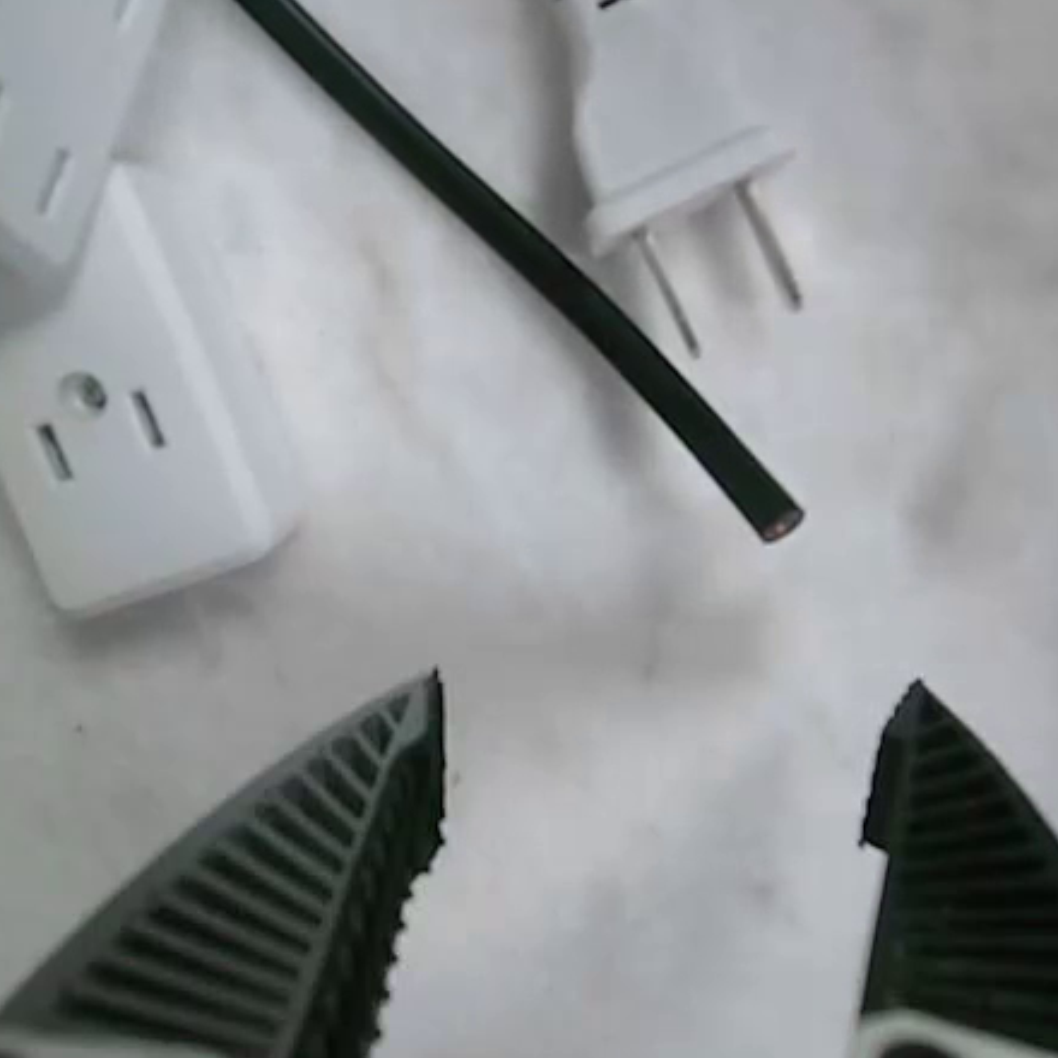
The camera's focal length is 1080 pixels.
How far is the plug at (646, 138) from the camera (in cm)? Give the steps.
Actual size: about 2.1 cm
Opposite edges: (577, 151), (754, 118)
Size in the image = sqrt((754 - 577)^2 + (151 - 118)^2) = 180 px
Depth = focal length * actual size / size in the image = 1080 * 2.1 / 180 = 12.6 cm
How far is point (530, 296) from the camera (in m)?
0.136
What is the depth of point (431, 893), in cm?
15.4
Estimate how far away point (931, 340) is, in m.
0.131
